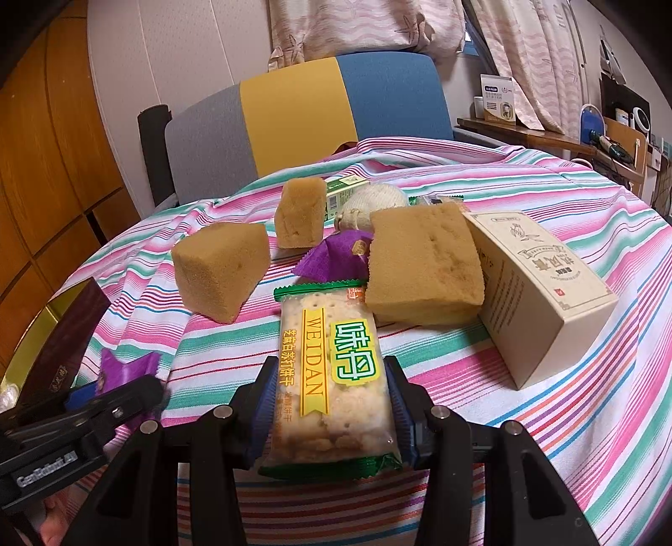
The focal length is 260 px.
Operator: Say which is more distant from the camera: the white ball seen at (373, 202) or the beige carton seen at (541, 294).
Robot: white ball
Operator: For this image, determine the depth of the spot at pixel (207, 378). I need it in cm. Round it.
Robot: 14
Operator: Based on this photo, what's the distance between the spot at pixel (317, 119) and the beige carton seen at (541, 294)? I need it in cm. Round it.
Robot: 90
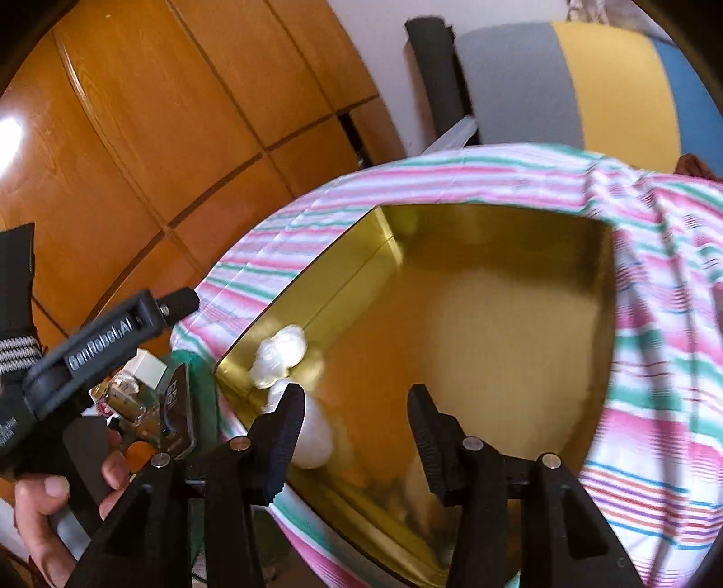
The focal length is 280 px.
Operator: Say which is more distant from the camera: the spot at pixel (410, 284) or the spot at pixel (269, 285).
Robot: spot at pixel (269, 285)
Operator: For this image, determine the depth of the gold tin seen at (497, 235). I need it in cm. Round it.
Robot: 25
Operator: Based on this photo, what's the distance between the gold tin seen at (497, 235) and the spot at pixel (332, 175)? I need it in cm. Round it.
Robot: 85
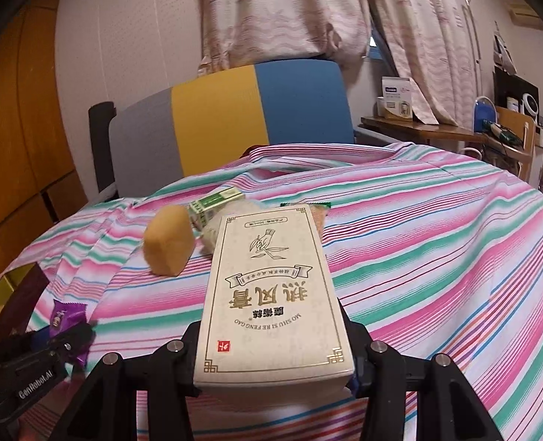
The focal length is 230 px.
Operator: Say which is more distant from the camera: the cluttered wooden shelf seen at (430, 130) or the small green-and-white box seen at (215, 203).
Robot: cluttered wooden shelf
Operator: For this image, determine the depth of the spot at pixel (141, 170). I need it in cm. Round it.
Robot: 90
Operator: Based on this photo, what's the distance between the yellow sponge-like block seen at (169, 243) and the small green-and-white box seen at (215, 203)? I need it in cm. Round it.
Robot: 10
